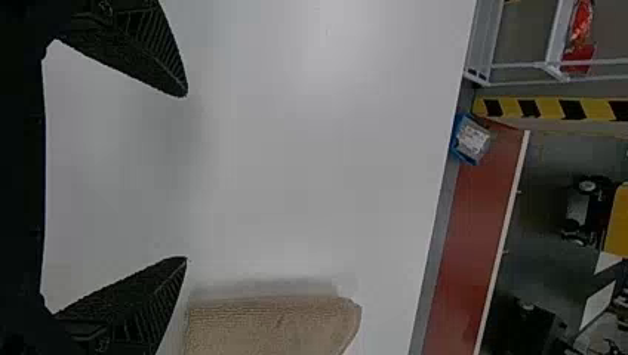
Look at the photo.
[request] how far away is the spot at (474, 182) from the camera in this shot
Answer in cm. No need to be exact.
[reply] 212 centimetres
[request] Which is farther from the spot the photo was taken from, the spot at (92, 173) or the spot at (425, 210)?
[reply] The spot at (425, 210)
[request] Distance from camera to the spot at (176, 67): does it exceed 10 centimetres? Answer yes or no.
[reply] Yes
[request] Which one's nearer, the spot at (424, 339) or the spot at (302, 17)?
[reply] The spot at (302, 17)
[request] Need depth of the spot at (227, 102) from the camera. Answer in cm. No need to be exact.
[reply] 24 centimetres
